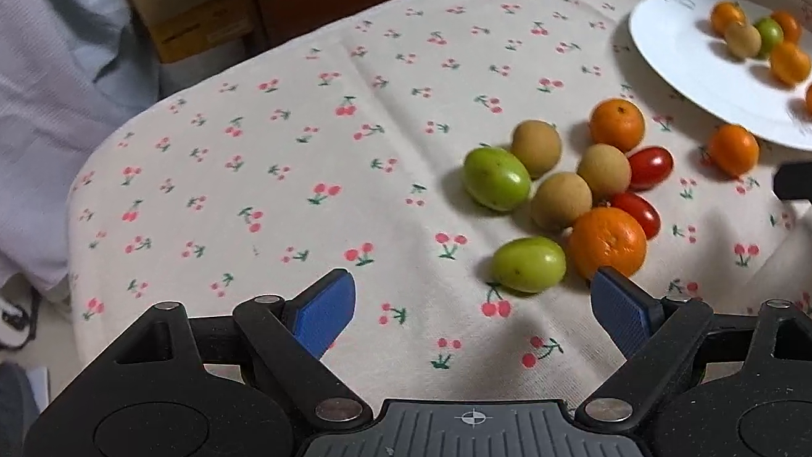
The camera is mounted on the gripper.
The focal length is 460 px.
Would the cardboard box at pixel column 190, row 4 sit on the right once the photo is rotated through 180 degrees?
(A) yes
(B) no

A

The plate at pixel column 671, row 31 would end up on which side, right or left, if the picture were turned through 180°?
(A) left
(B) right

A

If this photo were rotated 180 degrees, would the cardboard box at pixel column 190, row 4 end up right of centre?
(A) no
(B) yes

B

